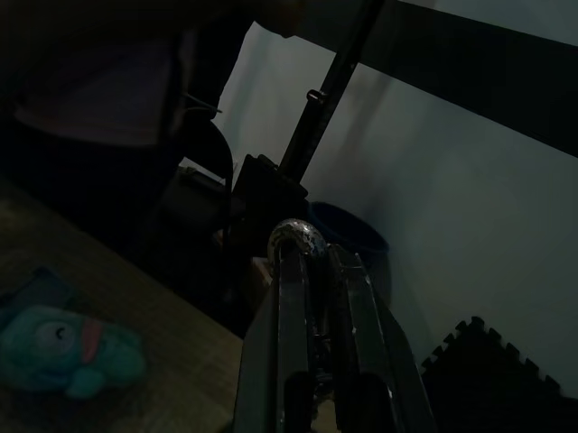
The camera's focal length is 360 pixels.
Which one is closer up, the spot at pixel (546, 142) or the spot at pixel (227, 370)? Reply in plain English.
The spot at pixel (227, 370) is the nearer one.
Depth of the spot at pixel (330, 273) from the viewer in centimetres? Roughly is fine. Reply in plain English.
Somewhere near 10 centimeters.
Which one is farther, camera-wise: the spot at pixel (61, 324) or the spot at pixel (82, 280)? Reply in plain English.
The spot at pixel (82, 280), I'd say.
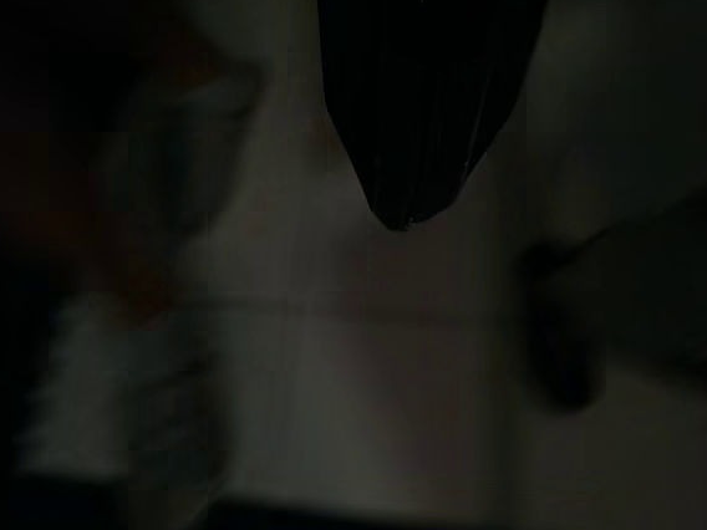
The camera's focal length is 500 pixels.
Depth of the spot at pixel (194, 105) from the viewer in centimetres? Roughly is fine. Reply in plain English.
Somewhere near 82 centimeters.
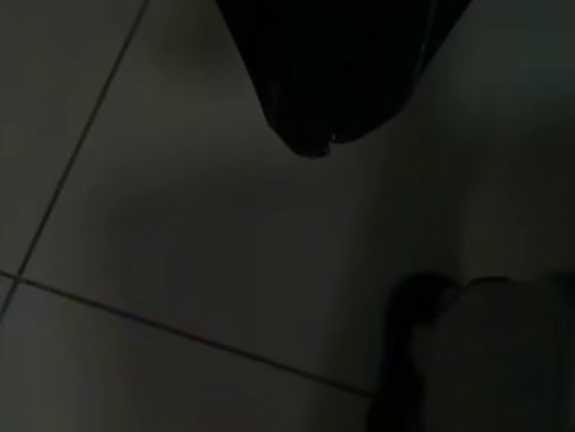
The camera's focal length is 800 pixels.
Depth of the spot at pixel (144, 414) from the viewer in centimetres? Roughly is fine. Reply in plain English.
Somewhere near 59 centimeters.
